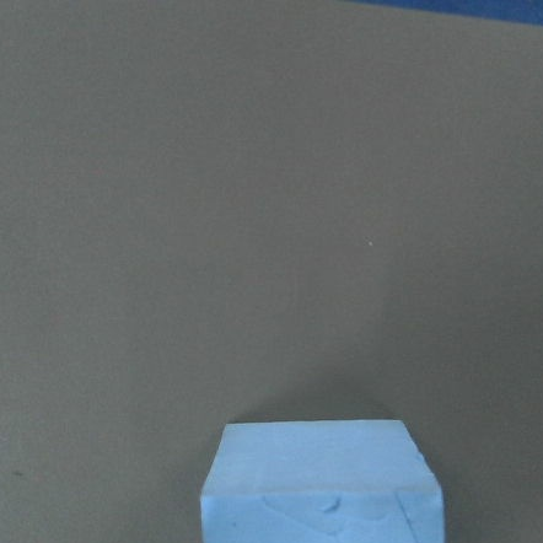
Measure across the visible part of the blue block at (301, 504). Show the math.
Real size ≈ 5.9 cm
Edges: (202, 504), (442, 504)
Size in the image = 442 - 202 = 240 px
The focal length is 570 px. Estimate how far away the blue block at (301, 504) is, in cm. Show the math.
Distance from the camera = focal length · real size / size in the image = 570 · 5.9 / 240 = 14.0 cm
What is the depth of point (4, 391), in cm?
20.6
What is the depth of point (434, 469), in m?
0.199
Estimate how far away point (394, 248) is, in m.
0.194
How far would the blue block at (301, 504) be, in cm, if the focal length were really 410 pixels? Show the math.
Distance from the camera = focal length · real size / size in the image = 410 · 5.9 / 240 = 10.1 cm
